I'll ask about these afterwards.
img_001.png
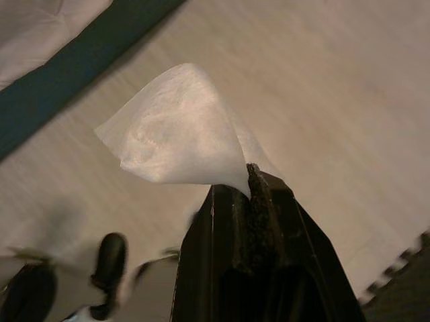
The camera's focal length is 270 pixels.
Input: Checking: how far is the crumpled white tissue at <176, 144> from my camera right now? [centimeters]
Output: approximately 8.7 cm
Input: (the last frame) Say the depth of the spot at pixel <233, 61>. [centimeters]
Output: approximately 74.3 cm
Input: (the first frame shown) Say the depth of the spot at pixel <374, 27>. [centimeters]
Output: approximately 83.0 cm
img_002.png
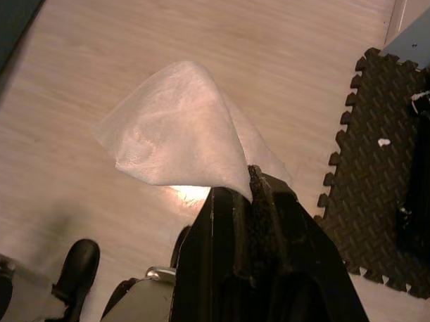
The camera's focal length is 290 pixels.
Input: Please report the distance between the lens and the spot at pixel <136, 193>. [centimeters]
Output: approximately 65.9 cm
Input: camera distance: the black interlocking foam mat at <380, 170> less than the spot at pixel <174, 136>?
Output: no
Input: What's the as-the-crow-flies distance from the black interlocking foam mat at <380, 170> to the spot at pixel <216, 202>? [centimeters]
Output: approximately 73.4 cm
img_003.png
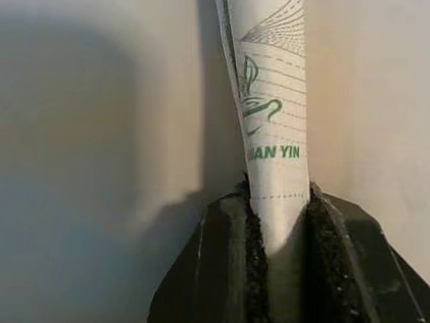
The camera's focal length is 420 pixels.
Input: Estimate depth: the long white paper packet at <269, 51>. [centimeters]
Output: approximately 8.2 cm
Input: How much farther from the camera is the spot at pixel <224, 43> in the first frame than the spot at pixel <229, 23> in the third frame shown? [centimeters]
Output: 66.9 cm
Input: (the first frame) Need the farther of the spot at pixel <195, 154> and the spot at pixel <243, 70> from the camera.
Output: the spot at pixel <243, 70>
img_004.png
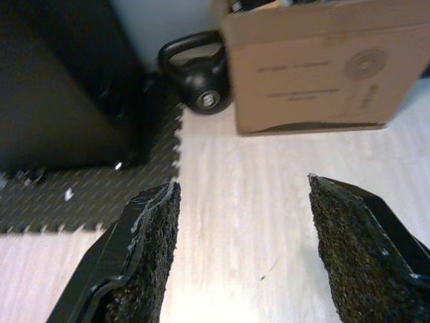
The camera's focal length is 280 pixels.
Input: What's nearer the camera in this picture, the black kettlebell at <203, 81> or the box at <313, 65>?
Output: the box
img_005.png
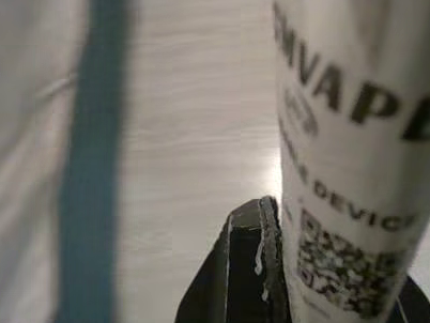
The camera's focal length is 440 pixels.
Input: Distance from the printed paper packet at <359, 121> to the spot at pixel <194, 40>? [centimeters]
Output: approximately 82.5 cm
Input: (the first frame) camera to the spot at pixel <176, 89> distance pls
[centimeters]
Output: approximately 10.7 cm
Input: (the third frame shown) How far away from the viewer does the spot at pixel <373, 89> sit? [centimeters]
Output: approximately 9.6 cm
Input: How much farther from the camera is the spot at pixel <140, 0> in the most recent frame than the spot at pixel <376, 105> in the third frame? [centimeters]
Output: 76.8 cm
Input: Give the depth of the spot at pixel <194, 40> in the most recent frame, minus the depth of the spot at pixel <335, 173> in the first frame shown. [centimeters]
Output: 17.6 cm
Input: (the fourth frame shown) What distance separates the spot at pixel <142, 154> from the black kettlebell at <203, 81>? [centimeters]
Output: approximately 28.7 cm
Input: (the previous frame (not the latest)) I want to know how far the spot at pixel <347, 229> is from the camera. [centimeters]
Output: approximately 7.8 cm
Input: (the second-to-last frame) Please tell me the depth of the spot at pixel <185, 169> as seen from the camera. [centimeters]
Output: approximately 82.7 cm
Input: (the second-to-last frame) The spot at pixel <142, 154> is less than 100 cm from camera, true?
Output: yes
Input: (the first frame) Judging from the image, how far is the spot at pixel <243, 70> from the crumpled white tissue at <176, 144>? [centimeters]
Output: approximately 69.4 cm
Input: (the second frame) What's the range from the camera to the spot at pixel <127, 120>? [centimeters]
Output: approximately 11.8 cm
